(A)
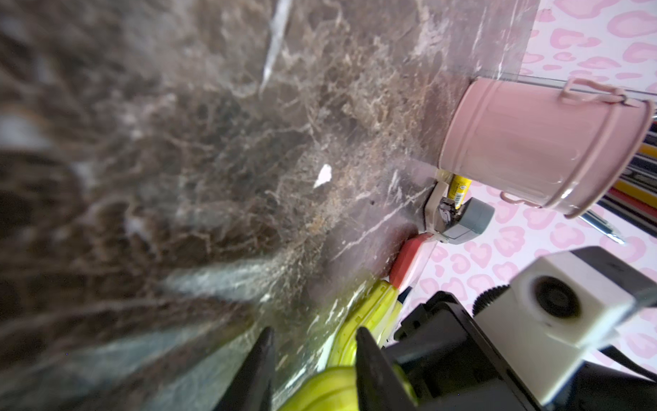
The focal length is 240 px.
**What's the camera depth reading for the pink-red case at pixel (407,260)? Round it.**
Around 28 centimeters

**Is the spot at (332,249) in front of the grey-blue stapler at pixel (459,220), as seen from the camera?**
Yes

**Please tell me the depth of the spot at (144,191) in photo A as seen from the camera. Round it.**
Around 5 centimeters

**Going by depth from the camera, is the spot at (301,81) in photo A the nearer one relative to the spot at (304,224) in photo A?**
Yes

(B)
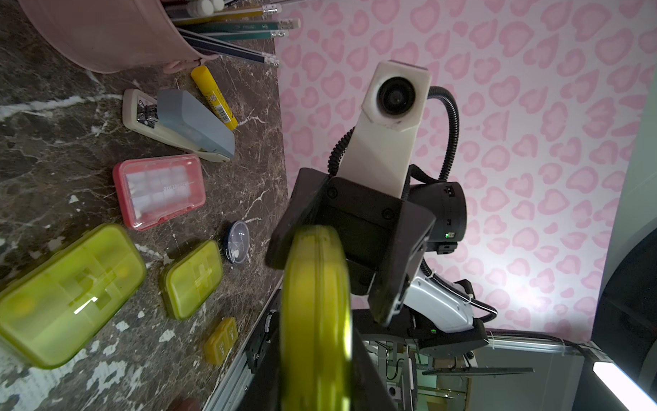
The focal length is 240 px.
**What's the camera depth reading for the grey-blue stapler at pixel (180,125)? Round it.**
Around 24 centimeters

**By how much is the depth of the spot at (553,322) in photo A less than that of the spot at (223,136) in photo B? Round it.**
19 centimeters

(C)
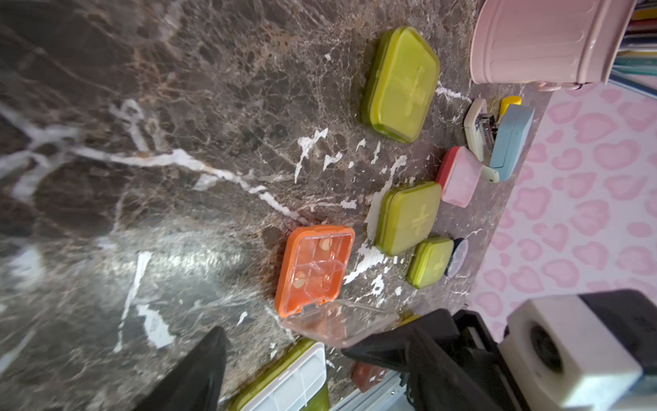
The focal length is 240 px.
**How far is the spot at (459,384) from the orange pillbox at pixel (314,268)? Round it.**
Around 13 centimeters

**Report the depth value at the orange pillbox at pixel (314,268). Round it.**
Around 19 centimeters

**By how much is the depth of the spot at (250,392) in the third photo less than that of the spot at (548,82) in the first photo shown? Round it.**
45 centimeters

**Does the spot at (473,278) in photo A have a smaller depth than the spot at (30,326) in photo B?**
No

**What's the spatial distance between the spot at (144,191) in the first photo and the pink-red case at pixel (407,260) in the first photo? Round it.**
Around 27 centimeters

